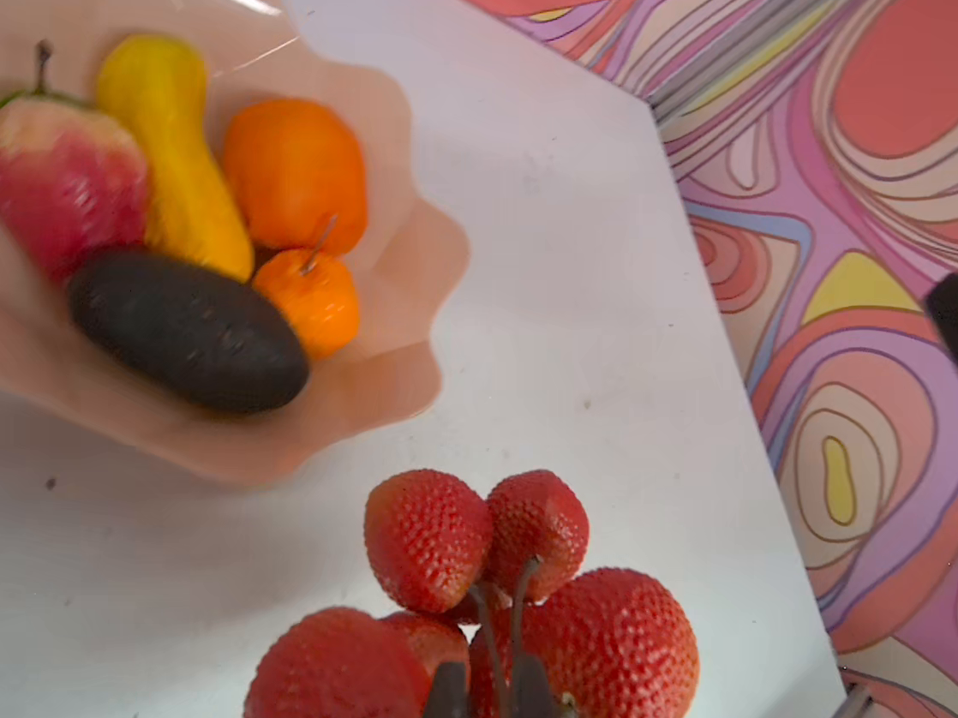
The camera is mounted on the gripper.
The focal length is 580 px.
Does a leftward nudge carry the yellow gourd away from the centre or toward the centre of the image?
away from the centre

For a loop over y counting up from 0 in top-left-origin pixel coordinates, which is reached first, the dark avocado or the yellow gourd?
the yellow gourd

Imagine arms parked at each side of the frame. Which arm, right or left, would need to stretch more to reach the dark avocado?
right

